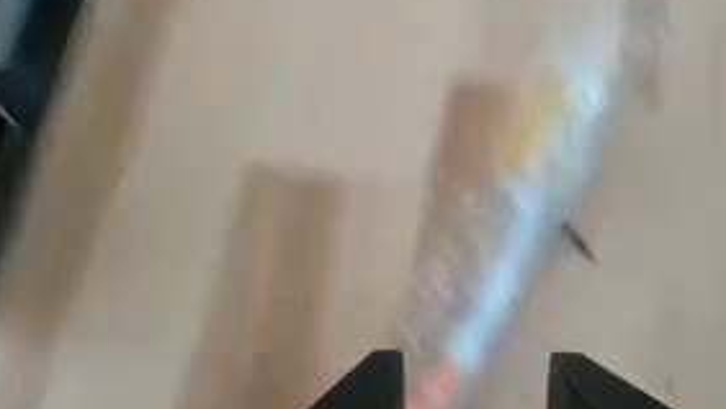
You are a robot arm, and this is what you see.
**From the camera, how far is point 163,145?**
0.199 metres

**distance from camera to point 263,19?**
0.205 metres

**How far apart are point 673,330 and point 171,39 in real space, point to point?**
0.135 metres

**More than 0.3 metres between the camera and point 673,330? (Y/N)**
N

**Pick the nearer of point 171,39 and point 601,356.**
Point 601,356

